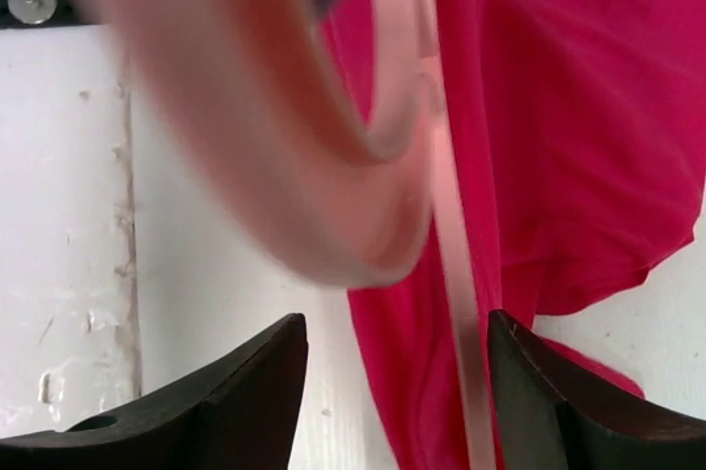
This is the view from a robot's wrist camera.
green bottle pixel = no green bottle in view
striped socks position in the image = not in the image
